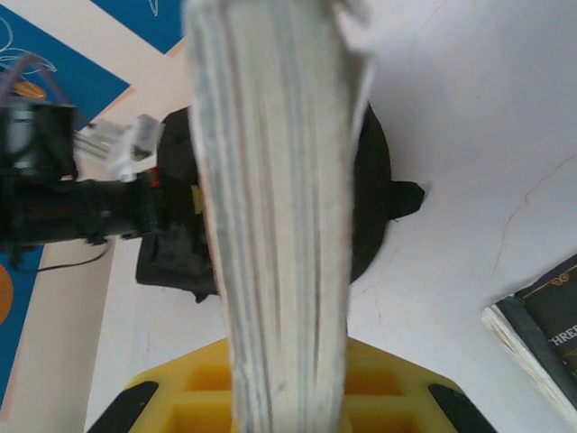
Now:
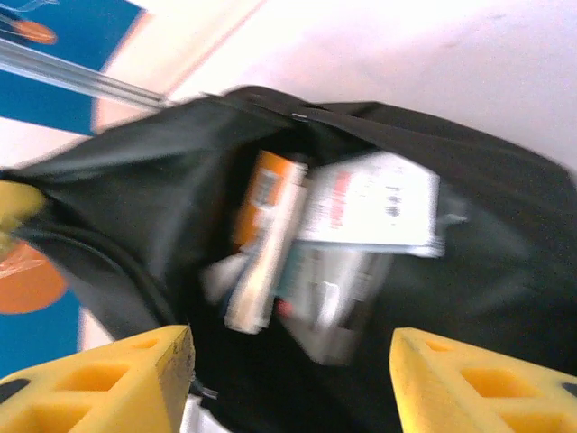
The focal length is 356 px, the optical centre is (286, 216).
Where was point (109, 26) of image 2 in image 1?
[97, 94]
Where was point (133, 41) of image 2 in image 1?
[115, 108]
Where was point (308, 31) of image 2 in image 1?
hidden
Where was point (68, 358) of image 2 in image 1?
on the gripper
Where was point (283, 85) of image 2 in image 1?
hidden
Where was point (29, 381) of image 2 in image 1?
on the gripper
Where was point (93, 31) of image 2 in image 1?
[82, 96]
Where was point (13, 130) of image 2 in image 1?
out of view
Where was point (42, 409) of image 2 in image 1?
on the gripper
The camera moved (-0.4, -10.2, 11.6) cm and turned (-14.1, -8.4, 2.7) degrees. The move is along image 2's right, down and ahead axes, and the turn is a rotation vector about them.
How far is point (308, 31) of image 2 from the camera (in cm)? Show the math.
Same point in image 1: hidden, so can't triangulate
Depth ≈ 48.9 cm
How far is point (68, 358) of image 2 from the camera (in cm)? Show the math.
Same point in image 1: it moves with the camera, so can't triangulate
Depth ≈ 7.2 cm
